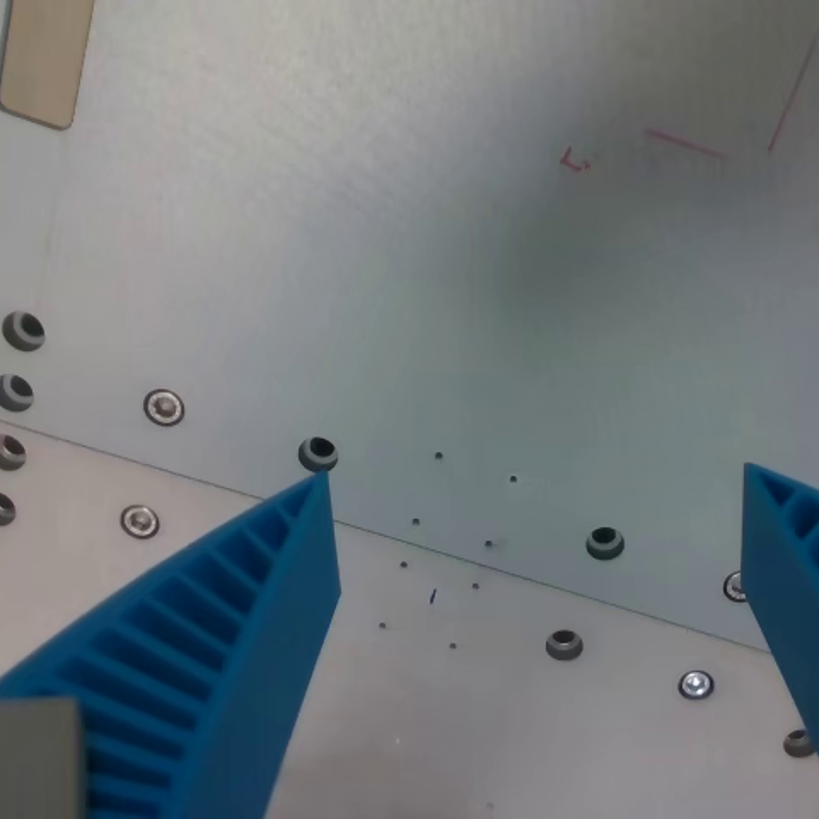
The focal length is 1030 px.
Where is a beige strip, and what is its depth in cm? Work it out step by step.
Pixel: (45, 58)
Edges: (3, 55), (82, 65)
Size in pixels = sqrt((82 - 3)^2 + (65 - 55)^2) = 80 px
Real size ≈ 3.1 cm
Distance from the camera = focal length * real size / size in pixels = 1030 * 3.1 / 80 = 39.9 cm
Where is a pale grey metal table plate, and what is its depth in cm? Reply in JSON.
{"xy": [488, 255], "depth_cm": 43.3}
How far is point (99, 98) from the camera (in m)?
0.41
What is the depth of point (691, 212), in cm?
42.6
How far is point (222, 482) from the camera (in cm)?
47.4
